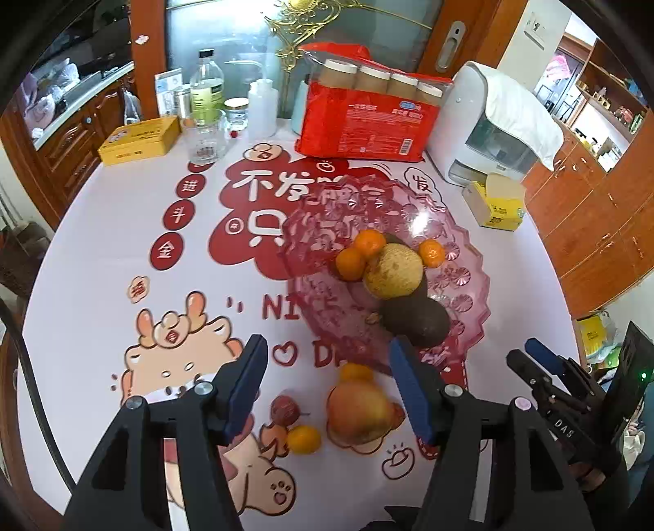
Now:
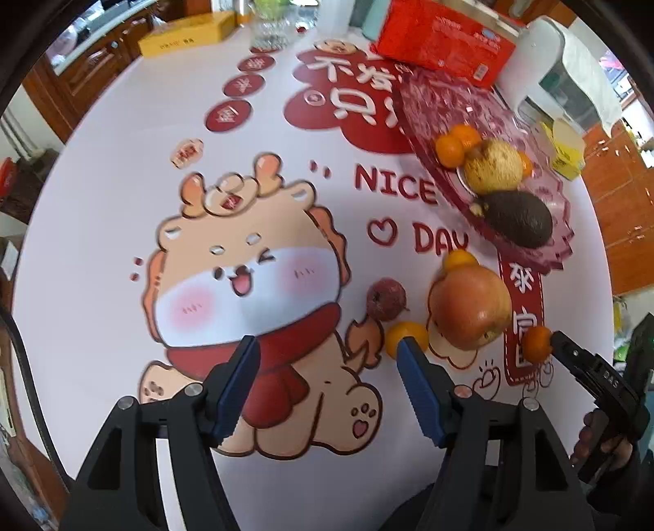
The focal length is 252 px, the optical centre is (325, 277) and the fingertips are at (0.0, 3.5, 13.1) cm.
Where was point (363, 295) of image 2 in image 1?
[269, 406]
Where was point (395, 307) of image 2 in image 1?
[287, 418]
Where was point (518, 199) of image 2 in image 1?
[409, 306]
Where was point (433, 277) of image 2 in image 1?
[331, 386]
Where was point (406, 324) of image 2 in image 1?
[303, 427]
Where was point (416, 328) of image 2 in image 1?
[311, 430]
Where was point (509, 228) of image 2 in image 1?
[404, 332]
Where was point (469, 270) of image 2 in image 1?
[352, 383]
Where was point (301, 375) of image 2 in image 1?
[230, 461]
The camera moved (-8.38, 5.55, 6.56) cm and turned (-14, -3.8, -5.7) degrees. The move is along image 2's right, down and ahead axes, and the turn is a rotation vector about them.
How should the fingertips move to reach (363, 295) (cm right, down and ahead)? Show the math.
In image 1: (269, 406)
Lens distortion: too large to triangulate
Estimated depth ~ 20.5 cm
Right of the camera = (x - centre x) * depth / focal length = (363 - 325) * 20.5 / 252 = 3.1 cm
Down from the camera = (y - centre y) * depth / focal length = (295 - 277) * 20.5 / 252 = 1.5 cm
From the fingertips = (right, down, depth) - fingertips = (3.1, 1.5, 20.5) - (0.0, 3.5, 13.1) = (3.1, -2.0, 7.4) cm
Between the fingers? no
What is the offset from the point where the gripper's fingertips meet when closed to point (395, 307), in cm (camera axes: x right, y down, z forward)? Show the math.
In image 1: (287, 418)
Lens distortion: too large to triangulate
Estimated depth ~ 18.0 cm
Right of the camera ~ 5.2 cm
Down from the camera ~ 2.3 cm
From the fingertips = (right, down, depth) - fingertips = (5.2, 2.3, 18.0) - (0.0, 3.5, 13.1) = (5.2, -1.2, 4.9) cm
Between the fingers? no
